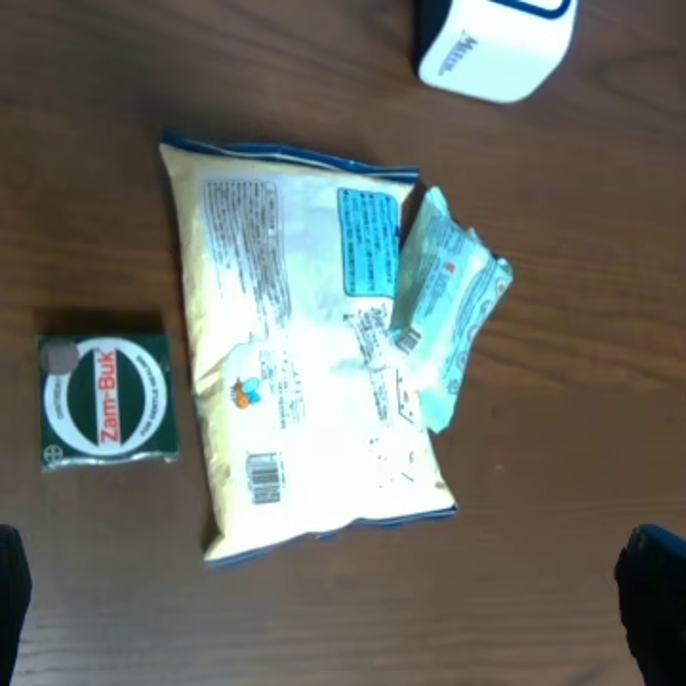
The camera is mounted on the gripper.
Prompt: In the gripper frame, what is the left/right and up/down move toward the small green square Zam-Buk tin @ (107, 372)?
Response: It's 100 mm left and 69 mm down in the gripper's frame.

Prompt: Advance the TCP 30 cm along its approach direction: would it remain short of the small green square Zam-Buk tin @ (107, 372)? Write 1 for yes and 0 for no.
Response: 0

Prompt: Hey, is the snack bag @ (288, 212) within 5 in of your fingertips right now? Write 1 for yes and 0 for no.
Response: 0

